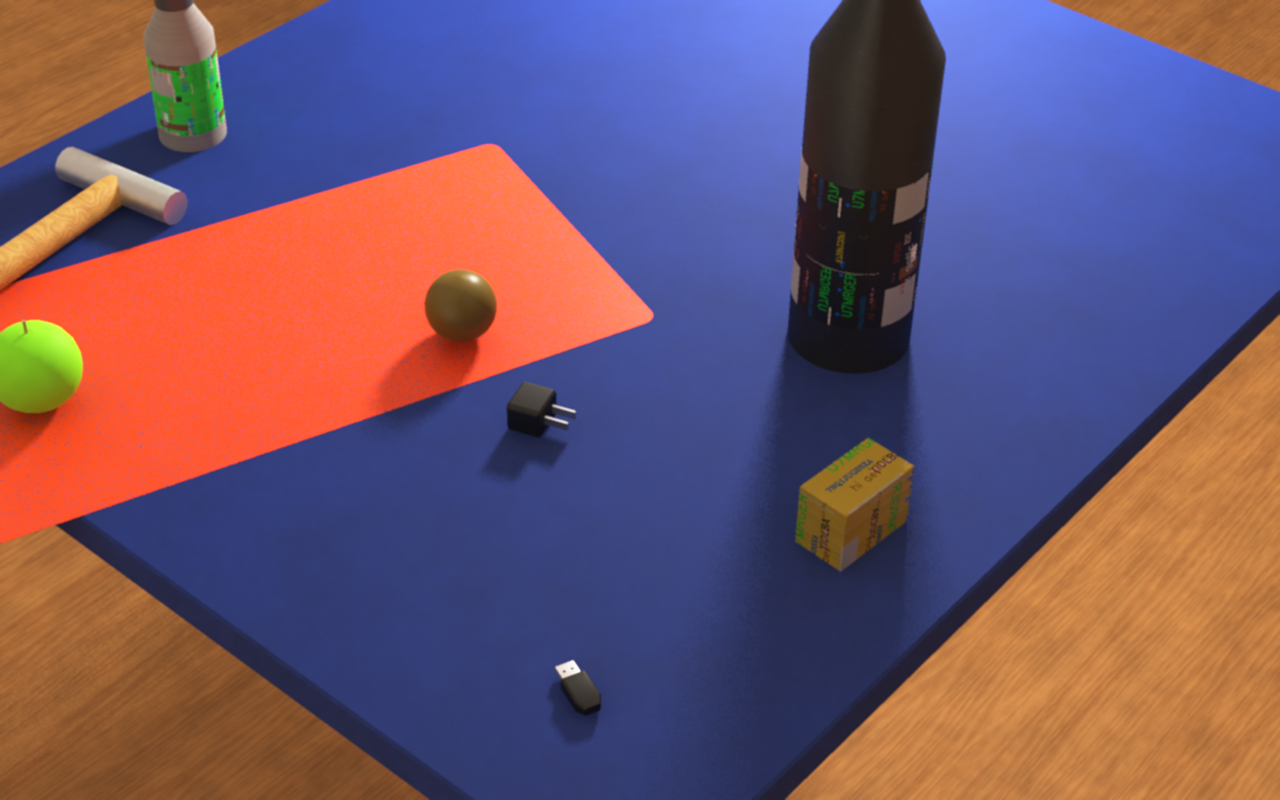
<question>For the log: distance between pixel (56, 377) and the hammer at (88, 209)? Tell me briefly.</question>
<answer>Straight-line distance, pixel (56, 377) to the hammer at (88, 209): 0.22 meters.</answer>
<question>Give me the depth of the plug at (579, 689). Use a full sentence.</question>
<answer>Relative to the camera, the plug at (579, 689) sits at a depth of 1.23 meters.</answer>
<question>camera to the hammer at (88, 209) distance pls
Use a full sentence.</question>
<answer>The picture puts the hammer at (88, 209) at a depth of 1.57 meters.</answer>
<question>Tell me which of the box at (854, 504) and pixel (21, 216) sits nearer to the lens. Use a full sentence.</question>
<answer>Of the two, the box at (854, 504) and pixel (21, 216), the one nearest the camera is the box at (854, 504).</answer>
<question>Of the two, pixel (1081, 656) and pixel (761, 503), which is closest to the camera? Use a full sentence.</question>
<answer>Comparing how far pixel (1081, 656) and pixel (761, 503) are from the camera, the nearer is pixel (761, 503).</answer>
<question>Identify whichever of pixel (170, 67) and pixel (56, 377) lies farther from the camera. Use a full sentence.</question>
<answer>Ranking pixel (170, 67) and pixel (56, 377) by depth, the farther comes out as pixel (170, 67).</answer>
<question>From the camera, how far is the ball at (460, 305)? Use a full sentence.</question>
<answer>The distance from the camera to the ball at (460, 305) is 1.45 meters.</answer>
